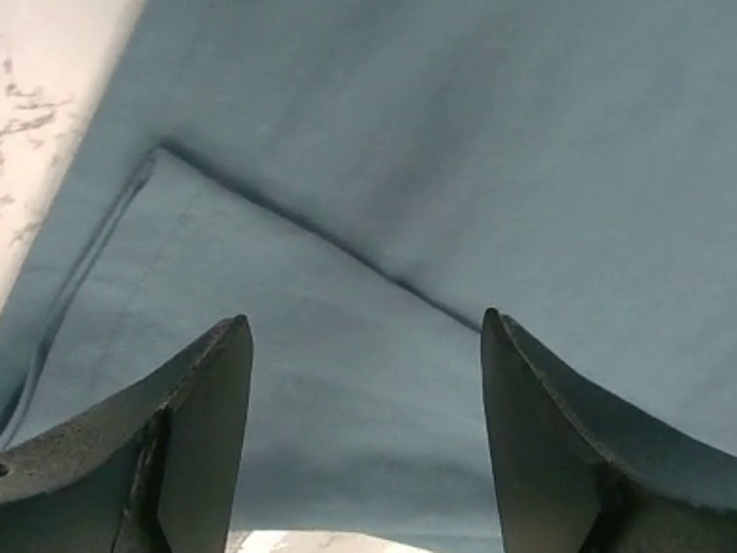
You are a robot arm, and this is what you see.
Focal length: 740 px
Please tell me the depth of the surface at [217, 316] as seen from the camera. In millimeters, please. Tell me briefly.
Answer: The surface at [217, 316] lies at roughly 262 millimeters from the camera.
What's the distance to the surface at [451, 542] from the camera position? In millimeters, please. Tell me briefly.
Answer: Relative to the camera, the surface at [451, 542] sits at a depth of 367 millimeters.
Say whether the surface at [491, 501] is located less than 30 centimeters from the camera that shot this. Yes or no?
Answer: no
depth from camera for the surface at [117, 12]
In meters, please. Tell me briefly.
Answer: The distance from the camera to the surface at [117, 12] is 0.203 meters.
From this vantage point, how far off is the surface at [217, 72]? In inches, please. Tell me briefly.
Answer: From the viewpoint of this photo, the surface at [217, 72] is 8.6 inches away.
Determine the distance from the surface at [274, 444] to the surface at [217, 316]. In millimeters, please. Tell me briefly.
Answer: The real-world distance between the surface at [274, 444] and the surface at [217, 316] is approximately 68 millimeters.
